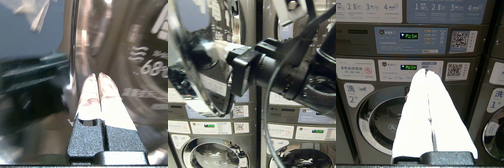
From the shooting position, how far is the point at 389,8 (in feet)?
1.775

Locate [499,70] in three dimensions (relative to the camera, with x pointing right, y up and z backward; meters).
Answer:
(0.343, 0.057, -0.683)

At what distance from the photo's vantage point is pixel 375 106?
787 mm

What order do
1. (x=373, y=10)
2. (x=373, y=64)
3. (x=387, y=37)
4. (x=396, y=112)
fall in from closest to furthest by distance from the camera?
(x=373, y=10)
(x=387, y=37)
(x=373, y=64)
(x=396, y=112)

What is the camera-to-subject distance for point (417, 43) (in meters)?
0.610

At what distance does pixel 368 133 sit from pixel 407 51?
0.547m

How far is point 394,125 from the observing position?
0.862 m

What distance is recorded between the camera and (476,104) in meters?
0.819

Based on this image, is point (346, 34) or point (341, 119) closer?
point (346, 34)

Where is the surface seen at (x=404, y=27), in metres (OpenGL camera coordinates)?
(-0.059, 0.212, -0.575)

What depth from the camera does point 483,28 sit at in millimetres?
613

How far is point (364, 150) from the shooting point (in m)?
0.971

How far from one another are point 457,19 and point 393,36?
248 mm

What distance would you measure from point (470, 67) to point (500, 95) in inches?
8.09

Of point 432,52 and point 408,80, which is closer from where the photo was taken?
point 432,52

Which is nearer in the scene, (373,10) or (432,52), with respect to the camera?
(373,10)

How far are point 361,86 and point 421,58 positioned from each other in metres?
0.313

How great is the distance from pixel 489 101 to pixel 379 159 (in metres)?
0.775

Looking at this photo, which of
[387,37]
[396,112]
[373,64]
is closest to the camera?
[387,37]

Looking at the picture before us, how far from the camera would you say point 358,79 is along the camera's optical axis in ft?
2.272

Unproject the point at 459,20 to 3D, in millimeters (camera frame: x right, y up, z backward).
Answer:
(147, 234, -581)

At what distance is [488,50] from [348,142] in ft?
3.214
